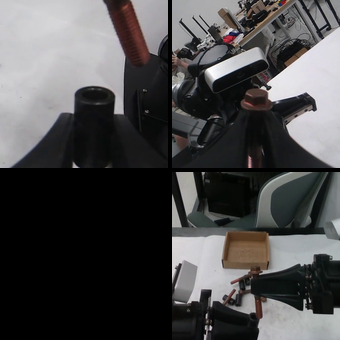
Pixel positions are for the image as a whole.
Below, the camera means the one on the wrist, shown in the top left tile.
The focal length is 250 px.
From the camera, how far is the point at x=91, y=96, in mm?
About 114 mm.
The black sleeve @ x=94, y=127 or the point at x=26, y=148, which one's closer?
The black sleeve @ x=94, y=127.
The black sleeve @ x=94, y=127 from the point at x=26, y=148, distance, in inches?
About 10.6 in.
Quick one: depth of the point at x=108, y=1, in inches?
About 3.6 in.
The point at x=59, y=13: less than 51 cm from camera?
Nope.
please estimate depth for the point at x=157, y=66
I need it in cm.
About 67.3 cm.
